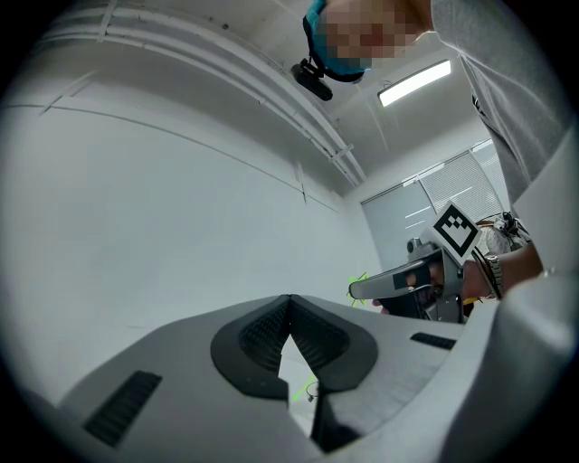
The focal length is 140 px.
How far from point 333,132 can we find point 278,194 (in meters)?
1.092

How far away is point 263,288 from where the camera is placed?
2.520ft

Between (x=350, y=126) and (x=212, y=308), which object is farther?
(x=350, y=126)

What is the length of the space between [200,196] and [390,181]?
268.7 cm

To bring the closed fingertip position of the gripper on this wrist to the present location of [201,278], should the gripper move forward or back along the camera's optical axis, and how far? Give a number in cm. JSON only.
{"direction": "forward", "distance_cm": 44.0}

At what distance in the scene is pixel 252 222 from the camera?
0.888 metres

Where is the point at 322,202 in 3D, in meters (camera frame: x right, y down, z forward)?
(0.450, -0.382, 1.814)

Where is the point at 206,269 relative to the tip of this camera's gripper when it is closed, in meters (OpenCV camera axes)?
(-0.404, 0.138, 0.473)

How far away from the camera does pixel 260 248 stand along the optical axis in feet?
2.809

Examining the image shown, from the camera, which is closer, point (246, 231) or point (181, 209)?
point (181, 209)

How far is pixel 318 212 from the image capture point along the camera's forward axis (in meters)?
1.631

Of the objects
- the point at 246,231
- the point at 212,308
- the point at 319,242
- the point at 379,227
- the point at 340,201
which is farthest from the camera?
the point at 340,201

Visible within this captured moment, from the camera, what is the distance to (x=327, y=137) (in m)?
1.550

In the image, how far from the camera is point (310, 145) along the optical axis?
2.277 m

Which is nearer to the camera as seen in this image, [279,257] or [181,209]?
[181,209]

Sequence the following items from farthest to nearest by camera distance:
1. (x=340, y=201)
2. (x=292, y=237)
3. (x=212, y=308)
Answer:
1. (x=340, y=201)
2. (x=292, y=237)
3. (x=212, y=308)

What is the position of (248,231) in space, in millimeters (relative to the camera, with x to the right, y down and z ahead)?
(-259, 7, 839)

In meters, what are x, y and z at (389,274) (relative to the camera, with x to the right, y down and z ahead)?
(0.129, 0.058, 0.149)

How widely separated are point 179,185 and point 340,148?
1.874m

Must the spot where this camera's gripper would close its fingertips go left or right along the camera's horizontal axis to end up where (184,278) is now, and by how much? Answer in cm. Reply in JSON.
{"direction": "left", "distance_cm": 47.1}

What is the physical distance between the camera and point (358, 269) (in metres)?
1.967

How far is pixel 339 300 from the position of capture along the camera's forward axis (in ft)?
4.222

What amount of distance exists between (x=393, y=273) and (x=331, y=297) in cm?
124.3

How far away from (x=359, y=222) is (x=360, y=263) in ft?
2.395

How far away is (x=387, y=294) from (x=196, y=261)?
0.703m

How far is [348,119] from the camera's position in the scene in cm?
204.5

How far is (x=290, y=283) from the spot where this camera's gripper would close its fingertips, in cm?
88.1
